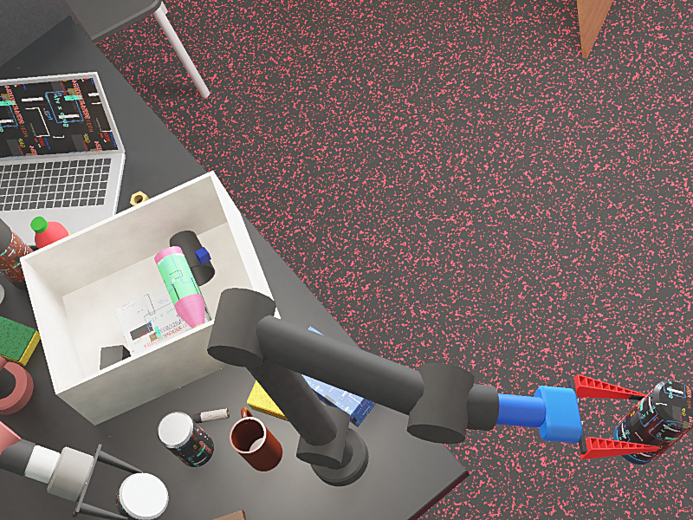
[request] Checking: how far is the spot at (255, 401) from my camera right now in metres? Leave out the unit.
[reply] 2.22
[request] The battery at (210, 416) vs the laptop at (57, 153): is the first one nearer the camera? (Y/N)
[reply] Y
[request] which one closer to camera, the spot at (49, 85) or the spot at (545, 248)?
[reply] spot at (49, 85)
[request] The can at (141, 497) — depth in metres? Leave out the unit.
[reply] 2.07
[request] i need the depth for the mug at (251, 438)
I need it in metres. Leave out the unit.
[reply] 2.20
